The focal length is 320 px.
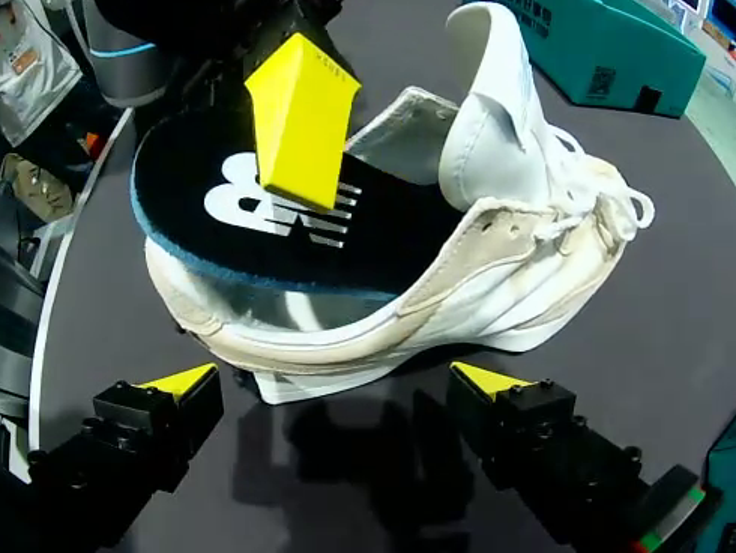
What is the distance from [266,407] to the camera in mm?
175

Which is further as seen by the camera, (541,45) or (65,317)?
(541,45)

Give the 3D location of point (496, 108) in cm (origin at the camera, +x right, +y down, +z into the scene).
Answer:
(3.3, -4.1, 6.7)

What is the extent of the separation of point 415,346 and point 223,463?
0.14 m

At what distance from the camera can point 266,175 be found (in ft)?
0.21

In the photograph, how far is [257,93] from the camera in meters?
0.07

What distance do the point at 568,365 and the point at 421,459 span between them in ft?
0.36

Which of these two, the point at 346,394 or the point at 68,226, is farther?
the point at 68,226

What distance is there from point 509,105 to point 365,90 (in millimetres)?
287

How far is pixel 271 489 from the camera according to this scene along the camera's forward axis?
153 millimetres

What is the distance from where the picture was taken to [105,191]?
0.926 feet

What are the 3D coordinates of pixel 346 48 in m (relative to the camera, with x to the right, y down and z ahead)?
(-0.022, -0.311, 0.356)

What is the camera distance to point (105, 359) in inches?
7.51

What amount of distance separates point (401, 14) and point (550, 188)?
0.52 meters

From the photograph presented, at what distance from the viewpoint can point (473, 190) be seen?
85mm

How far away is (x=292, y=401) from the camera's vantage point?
0.578ft

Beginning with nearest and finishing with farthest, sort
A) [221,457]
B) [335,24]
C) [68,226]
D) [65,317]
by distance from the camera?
[221,457] < [65,317] < [68,226] < [335,24]
